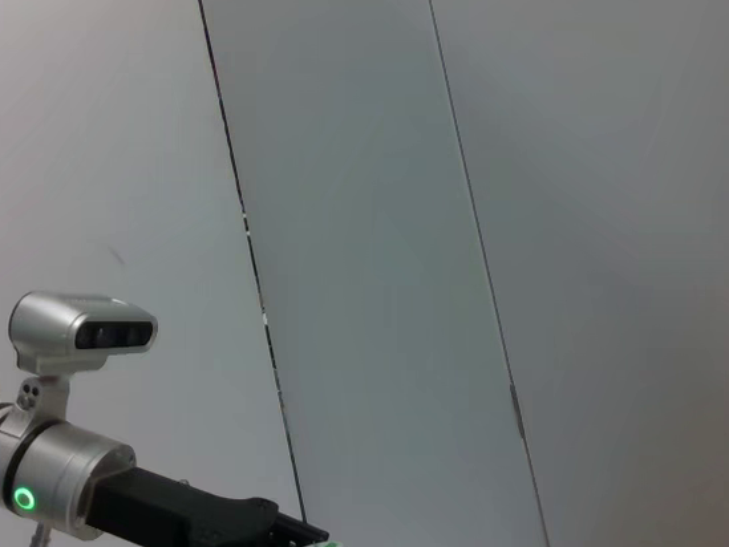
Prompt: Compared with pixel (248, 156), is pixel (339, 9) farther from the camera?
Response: Nope.

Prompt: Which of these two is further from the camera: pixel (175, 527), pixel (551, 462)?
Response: Pixel (551, 462).

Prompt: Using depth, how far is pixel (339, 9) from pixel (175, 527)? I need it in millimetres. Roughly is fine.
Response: 522 millimetres.

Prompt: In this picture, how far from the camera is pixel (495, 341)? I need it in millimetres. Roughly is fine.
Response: 694 millimetres.

